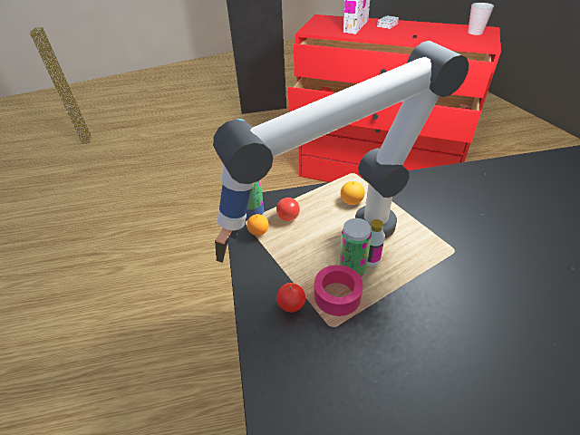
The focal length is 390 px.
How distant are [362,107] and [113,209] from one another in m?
1.86

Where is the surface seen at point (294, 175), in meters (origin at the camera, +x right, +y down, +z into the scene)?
(0.031, -0.260, 2.389)

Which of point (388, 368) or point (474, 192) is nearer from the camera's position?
point (388, 368)

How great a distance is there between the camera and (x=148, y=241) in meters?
2.02

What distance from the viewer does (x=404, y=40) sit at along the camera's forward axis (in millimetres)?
1691

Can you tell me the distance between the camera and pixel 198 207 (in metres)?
2.21

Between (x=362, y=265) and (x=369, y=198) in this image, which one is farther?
(x=369, y=198)

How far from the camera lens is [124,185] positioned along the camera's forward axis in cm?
237.9

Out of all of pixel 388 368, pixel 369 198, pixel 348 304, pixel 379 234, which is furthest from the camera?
pixel 369 198

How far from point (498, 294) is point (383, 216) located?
0.33m

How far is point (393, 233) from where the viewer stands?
1.08m

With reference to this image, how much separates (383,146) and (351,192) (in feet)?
0.75

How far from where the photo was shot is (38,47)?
7.508 ft

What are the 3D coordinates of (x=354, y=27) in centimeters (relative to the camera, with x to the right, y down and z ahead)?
(29.4, -86.0, 175.3)

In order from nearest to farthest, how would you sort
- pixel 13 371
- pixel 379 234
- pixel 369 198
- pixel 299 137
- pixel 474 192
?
pixel 299 137 < pixel 379 234 < pixel 369 198 < pixel 474 192 < pixel 13 371

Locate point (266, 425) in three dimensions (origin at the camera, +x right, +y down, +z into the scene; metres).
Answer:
(-0.044, 0.393, 0.730)

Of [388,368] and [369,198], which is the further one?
[369,198]

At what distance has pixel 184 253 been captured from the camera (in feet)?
6.40

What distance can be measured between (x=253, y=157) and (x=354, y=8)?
52.41 inches

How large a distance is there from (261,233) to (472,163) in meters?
0.77

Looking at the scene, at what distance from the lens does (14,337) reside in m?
1.64

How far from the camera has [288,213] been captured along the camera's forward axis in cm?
108.9

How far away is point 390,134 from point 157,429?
1251 millimetres
